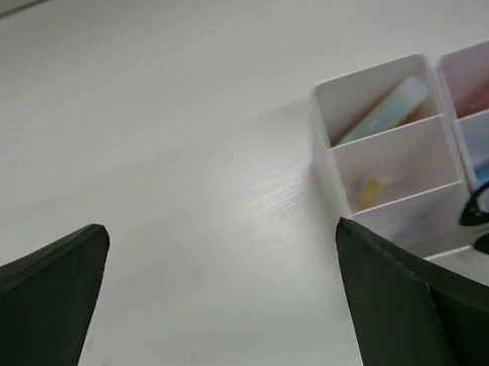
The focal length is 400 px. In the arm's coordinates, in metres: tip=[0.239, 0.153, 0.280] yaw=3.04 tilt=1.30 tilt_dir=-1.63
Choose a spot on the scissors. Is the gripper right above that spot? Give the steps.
Scissors: pixel (482, 231)
Where the gripper would land: (278, 309)
Error right in the picture ≈ 0.172 m
Error up in the picture ≈ 0.047 m
Picture right, in the arm's axes = (cos(yaw), sin(yaw)) = (cos(3.04), sin(3.04)) = (-0.995, 0.101)
Picture up, in the arm's axes = (-sin(yaw), cos(yaw)) = (-0.101, -0.995)
Move = error right * picture right + error up * picture up = 0.172 * (-0.995, 0.101) + 0.047 * (-0.101, -0.995) = (-0.176, -0.029) m
Target = tip + move = (0.239, 0.153) + (-0.176, -0.029) = (0.063, 0.124) m
Length of the move = sqrt((-0.176)^2 + (-0.029)^2) = 0.178 m
Lined up (within 0.02 m)? 0.178 >= 0.02, so no
